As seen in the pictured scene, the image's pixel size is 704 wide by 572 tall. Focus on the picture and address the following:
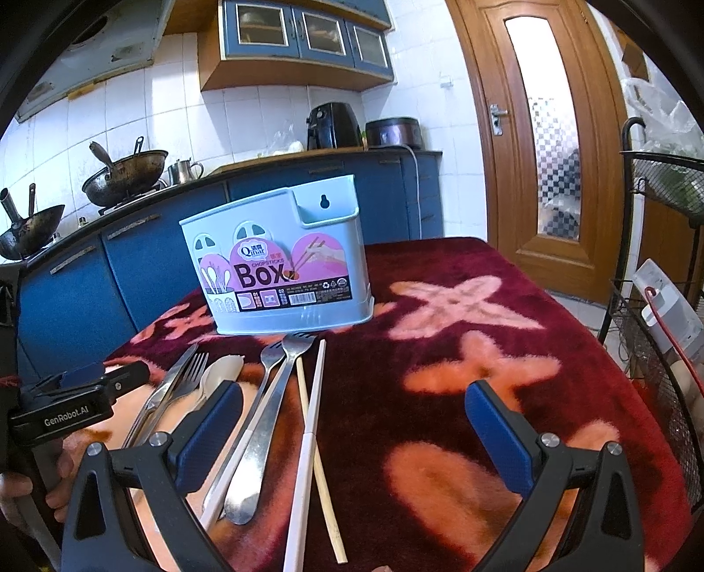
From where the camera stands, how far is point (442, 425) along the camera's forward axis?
135 mm

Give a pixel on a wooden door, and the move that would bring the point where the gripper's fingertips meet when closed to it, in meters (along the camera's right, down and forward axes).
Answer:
(541, 132), offset (0.950, -0.907, 0.766)

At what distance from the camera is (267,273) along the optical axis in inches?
9.75

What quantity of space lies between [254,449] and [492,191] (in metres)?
1.558

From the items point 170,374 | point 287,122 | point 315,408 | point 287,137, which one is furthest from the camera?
point 287,122

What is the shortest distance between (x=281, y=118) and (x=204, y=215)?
4.321 feet

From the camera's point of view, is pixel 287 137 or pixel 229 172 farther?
pixel 287 137

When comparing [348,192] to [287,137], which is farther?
[287,137]

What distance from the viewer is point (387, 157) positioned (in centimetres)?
107.5

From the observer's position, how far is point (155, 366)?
230 mm

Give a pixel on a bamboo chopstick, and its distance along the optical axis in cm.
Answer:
[322, 480], 11.4 cm

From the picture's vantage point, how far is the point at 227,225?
23.0 centimetres

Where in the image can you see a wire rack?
(651, 352)

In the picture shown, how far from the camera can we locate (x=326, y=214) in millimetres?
276

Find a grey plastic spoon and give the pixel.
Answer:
[222,374]

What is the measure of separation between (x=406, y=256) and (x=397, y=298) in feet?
0.483

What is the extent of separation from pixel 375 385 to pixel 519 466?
12.0cm

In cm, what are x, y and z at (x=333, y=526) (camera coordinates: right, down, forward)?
(-0.8, 9.8, 9.0)

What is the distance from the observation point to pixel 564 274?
1.134 metres

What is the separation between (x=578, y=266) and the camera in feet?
3.458

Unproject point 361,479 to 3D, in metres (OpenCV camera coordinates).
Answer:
(0.004, 0.086, 0.115)
